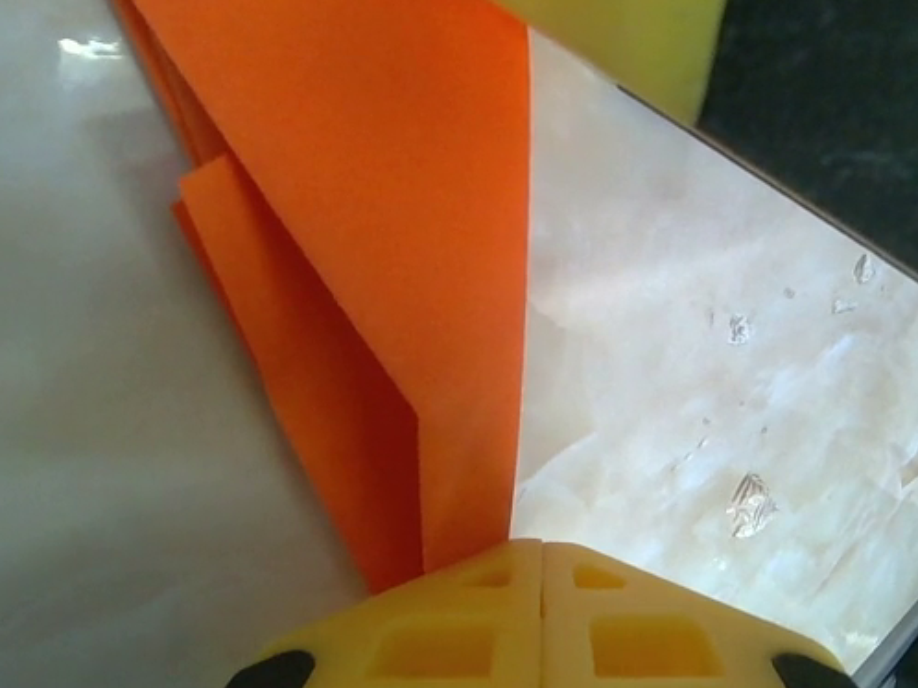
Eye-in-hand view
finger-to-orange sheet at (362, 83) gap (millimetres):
64
